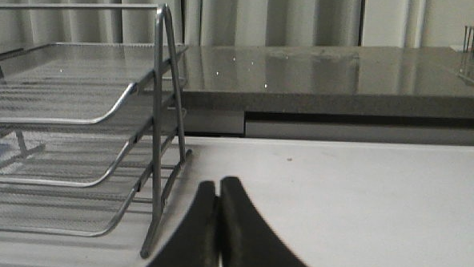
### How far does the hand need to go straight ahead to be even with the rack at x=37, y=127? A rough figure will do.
0.27 metres

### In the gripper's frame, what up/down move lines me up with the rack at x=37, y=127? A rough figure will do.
down by 0.10 metres

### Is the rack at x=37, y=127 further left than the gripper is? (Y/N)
Y

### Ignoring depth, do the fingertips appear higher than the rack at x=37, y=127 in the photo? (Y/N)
N

